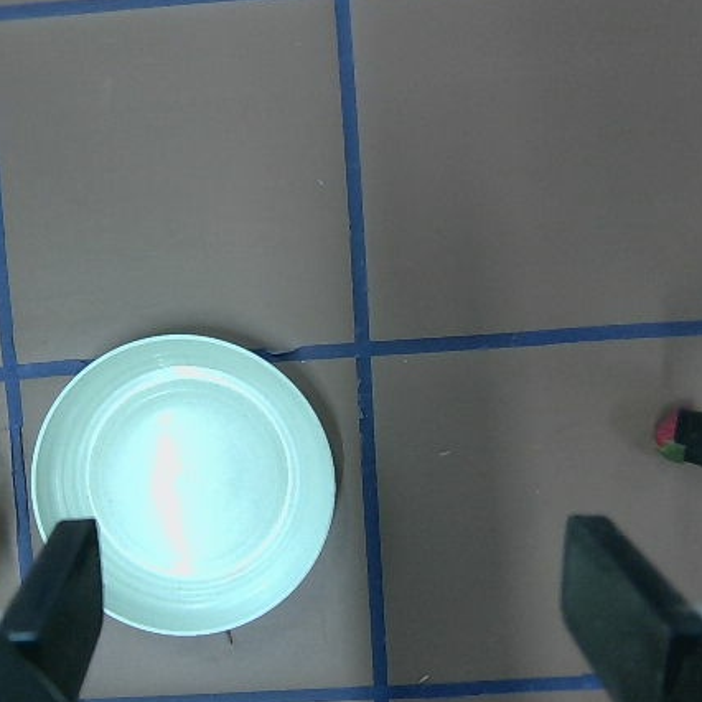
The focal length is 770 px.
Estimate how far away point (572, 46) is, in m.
0.495
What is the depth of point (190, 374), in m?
0.508
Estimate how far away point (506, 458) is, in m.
0.513
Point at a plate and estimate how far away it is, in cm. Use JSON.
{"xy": [183, 442], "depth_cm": 51.5}
